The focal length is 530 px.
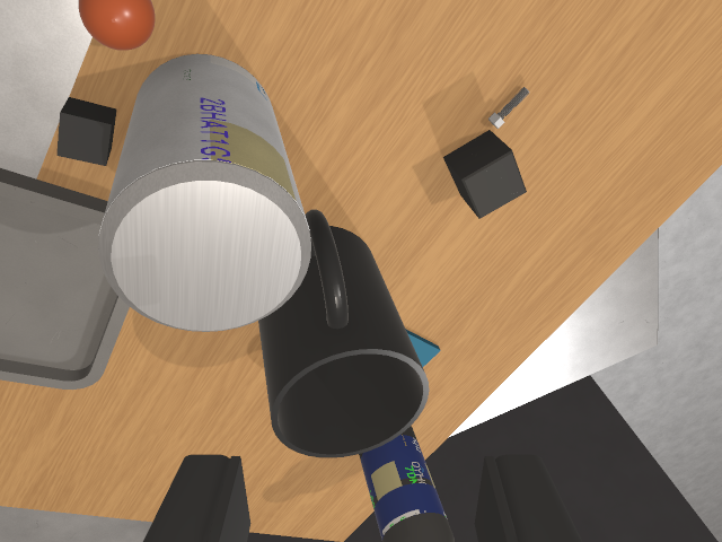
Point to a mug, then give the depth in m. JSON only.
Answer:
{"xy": [349, 386], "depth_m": 0.312}

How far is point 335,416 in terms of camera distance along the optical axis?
11.67 inches

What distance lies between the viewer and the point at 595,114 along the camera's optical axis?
0.315m

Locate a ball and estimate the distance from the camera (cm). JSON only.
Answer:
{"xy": [119, 22], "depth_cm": 20.6}

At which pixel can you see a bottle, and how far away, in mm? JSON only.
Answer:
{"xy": [404, 492], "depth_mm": 394}

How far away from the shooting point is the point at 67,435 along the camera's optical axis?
0.368 metres

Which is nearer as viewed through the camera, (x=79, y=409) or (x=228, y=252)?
(x=228, y=252)

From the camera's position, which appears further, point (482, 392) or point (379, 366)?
point (482, 392)

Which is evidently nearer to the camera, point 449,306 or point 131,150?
point 131,150

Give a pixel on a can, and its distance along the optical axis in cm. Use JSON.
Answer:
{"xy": [203, 202], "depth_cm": 15.7}

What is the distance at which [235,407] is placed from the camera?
0.391m

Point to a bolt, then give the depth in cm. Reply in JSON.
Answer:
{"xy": [508, 108], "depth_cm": 29.4}

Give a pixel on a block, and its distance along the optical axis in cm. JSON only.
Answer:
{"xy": [86, 131], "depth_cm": 23.5}

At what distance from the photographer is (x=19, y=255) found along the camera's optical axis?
0.917 ft

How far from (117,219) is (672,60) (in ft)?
1.019

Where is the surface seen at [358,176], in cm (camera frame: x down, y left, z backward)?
(-5.3, 0.2, -30.3)

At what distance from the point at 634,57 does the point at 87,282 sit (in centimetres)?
33.2

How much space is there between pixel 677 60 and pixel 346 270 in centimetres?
22.6

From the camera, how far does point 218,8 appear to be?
0.776 feet

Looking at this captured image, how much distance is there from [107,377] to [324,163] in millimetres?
200

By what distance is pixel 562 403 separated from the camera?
748 millimetres

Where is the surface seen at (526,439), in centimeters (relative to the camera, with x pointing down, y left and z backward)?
(23.1, -22.6, -73.0)

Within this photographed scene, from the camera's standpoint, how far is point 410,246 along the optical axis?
13.44 inches
